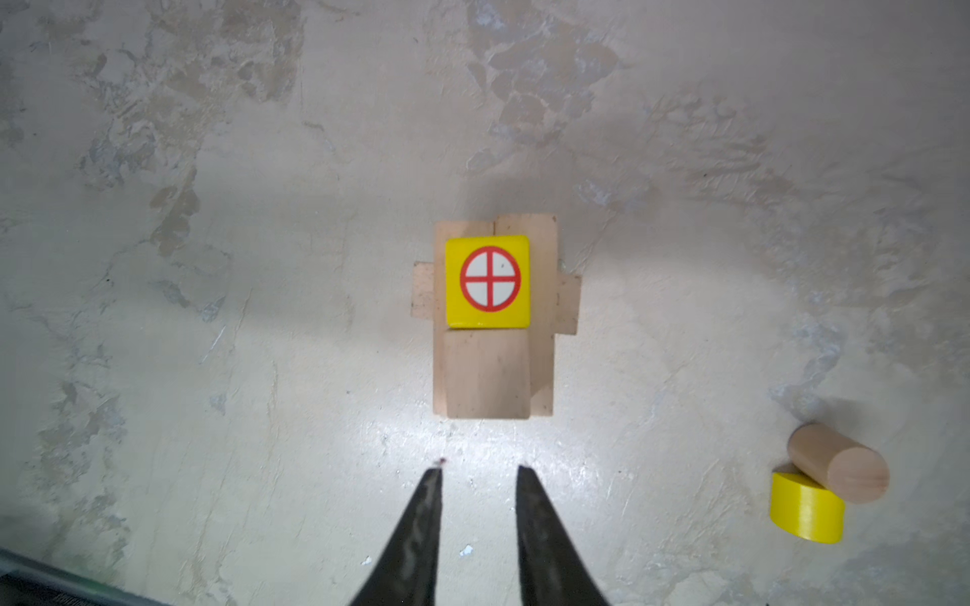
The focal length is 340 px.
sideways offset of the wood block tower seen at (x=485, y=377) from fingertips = Right 0.4 cm.
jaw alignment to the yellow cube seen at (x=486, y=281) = Right 0.4 cm, up 4.0 cm.
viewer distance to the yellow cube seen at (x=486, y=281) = 11.6 cm.
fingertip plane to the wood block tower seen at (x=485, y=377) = 3.3 cm.
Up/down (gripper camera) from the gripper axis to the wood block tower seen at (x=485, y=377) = Up.
